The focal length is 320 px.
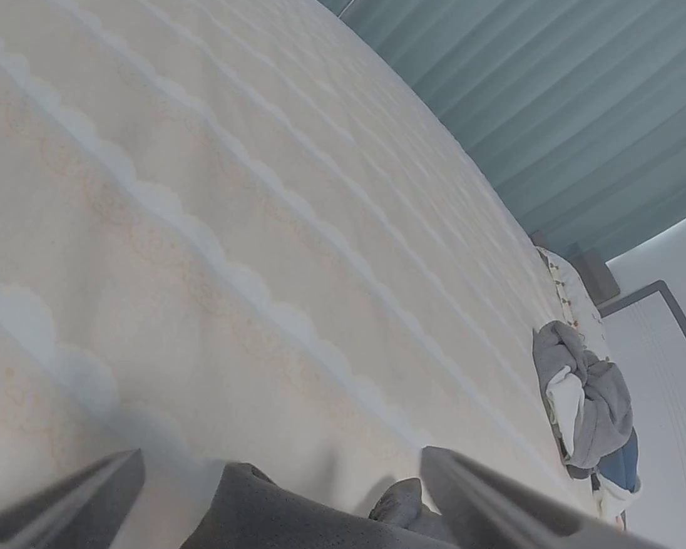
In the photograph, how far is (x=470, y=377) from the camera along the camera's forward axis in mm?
267

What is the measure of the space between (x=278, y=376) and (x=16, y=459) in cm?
10.0

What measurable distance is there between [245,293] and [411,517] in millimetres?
128

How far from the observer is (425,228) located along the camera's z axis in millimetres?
345

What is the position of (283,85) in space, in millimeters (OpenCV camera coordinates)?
(-51, -181, 283)

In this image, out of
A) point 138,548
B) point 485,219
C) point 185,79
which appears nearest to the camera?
point 138,548

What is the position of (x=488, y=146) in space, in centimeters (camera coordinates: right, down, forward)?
(65.3, -56.3, 137.1)

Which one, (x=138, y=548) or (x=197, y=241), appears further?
(x=197, y=241)

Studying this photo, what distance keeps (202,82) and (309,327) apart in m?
0.184

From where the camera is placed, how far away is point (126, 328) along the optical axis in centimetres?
9.4

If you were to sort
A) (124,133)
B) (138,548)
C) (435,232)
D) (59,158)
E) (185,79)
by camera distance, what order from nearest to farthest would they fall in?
1. (138,548)
2. (59,158)
3. (124,133)
4. (185,79)
5. (435,232)

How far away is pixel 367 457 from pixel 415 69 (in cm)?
147.0

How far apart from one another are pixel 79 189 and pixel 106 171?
0.056ft

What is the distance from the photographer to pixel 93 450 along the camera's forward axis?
6.9 centimetres

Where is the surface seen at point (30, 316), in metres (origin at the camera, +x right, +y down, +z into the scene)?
(-0.096, 0.012, 0.071)

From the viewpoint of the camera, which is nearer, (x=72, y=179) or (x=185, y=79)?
(x=72, y=179)

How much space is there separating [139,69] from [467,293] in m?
0.352

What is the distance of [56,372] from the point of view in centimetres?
7.1

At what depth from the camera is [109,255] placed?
0.330 ft

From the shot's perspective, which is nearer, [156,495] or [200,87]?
[156,495]

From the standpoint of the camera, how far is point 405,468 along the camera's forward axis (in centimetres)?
16.0

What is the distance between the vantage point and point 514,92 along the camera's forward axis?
120.8 centimetres

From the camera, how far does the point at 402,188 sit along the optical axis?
1.177ft
